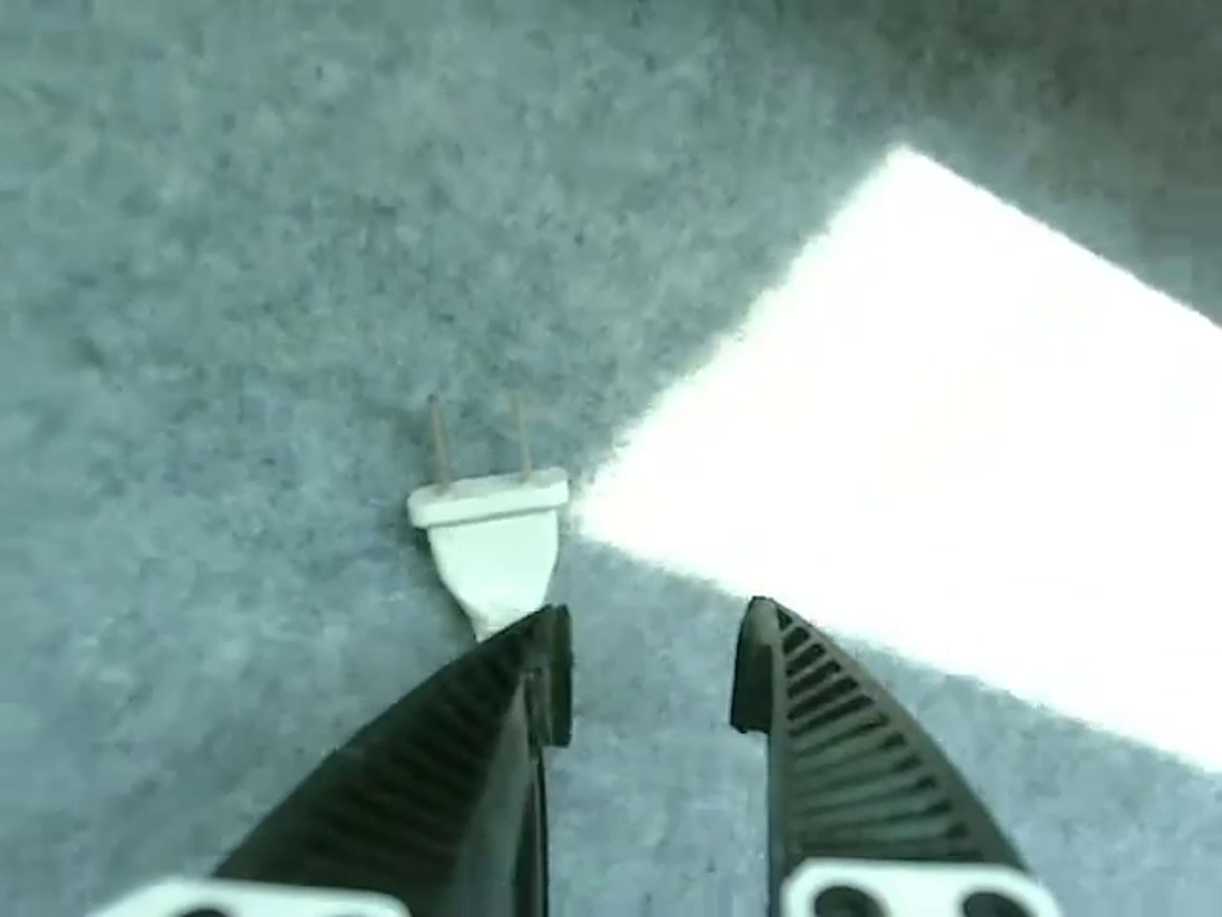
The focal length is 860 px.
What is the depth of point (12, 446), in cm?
12.2
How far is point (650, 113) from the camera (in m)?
0.152
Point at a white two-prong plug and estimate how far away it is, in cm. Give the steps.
Pixel: (493, 526)
Edge pixels: (429, 534), (556, 468)
Size in the image = sqrt((556 - 429)^2 + (534 - 468)^2) = 143 px
Real size ≈ 2.2 cm
Depth = focal length * real size / size in the image = 860 * 2.2 / 143 = 13.2 cm
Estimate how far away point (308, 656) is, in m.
0.135
